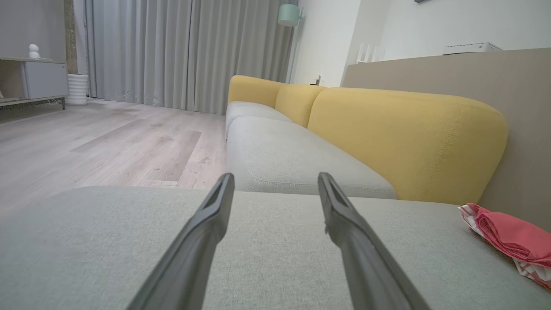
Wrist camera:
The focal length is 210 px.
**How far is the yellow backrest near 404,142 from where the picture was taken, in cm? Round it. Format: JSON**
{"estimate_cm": 77}

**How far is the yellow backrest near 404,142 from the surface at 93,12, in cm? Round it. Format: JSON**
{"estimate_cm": 400}

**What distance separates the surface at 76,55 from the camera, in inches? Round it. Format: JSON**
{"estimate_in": 98}

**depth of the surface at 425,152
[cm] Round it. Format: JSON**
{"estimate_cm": 69}

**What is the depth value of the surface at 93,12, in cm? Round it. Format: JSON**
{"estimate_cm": 266}

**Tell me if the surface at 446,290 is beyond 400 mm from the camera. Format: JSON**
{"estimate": false}

